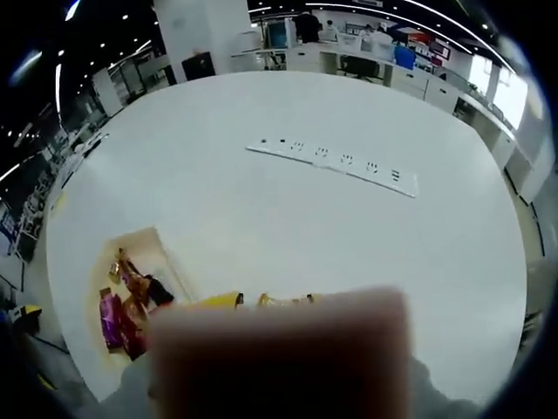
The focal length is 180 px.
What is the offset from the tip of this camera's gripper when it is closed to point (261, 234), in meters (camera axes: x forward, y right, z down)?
(0.083, -0.029, -0.030)

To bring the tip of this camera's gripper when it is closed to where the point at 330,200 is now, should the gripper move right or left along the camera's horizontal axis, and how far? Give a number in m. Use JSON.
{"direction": "right", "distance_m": 0.055}

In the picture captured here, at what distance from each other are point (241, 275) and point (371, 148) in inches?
11.32

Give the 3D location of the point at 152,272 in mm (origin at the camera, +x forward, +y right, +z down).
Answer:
(182, -155, 75)

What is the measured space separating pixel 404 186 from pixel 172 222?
344 mm

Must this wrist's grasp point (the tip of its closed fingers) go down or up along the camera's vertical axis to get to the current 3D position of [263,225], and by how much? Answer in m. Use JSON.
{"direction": "up", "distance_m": 0.040}

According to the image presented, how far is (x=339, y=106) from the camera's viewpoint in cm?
38.5

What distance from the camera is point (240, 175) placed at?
0.269 meters

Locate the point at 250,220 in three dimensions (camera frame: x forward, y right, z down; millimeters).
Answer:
(222, -33, 10)

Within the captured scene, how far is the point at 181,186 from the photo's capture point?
273mm

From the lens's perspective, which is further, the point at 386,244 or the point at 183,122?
the point at 183,122

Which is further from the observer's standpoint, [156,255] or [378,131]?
[378,131]

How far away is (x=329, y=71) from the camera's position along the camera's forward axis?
1.795 metres

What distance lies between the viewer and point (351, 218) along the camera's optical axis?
209 millimetres

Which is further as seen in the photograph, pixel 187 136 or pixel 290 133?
pixel 187 136

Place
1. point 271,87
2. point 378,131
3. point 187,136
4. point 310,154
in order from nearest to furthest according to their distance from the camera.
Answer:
point 310,154, point 378,131, point 187,136, point 271,87

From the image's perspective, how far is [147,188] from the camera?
28.5 centimetres

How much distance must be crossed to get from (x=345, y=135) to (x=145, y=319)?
0.413 m

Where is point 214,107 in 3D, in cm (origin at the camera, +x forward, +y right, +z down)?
(45.9, -18.7, -30.7)

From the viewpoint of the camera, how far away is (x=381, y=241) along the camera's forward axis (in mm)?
188

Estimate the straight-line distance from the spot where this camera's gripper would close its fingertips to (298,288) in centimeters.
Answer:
4.8

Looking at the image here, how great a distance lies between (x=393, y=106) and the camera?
1.292ft

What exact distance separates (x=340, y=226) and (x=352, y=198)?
47 millimetres

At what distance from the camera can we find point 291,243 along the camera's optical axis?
0.200 meters

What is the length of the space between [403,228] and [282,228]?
15.2 centimetres

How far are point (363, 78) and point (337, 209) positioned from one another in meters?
3.105

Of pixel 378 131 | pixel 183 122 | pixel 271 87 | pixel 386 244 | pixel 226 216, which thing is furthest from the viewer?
pixel 271 87
